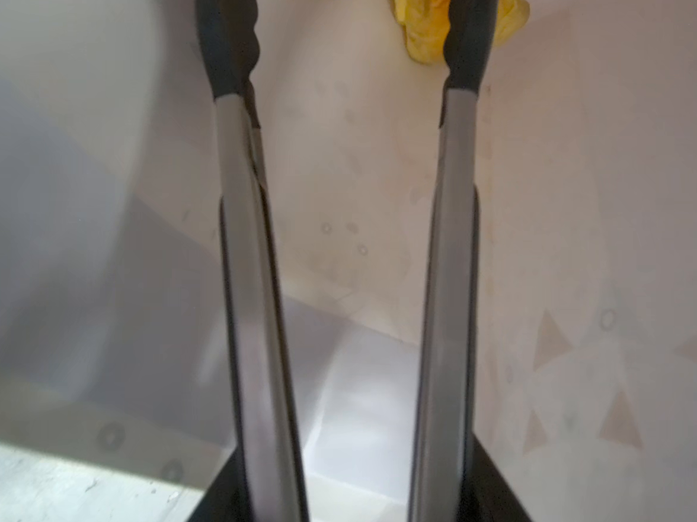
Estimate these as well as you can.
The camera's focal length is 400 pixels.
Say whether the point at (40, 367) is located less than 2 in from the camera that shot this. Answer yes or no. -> No.
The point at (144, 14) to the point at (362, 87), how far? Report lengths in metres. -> I'd say 0.103 m.
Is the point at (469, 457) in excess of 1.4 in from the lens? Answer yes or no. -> Yes.
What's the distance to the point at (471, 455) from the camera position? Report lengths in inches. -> 3.3 in.
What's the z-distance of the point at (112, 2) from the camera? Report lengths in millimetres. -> Somewhere near 138 mm.
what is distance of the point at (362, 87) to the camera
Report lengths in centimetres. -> Around 20.4 cm.
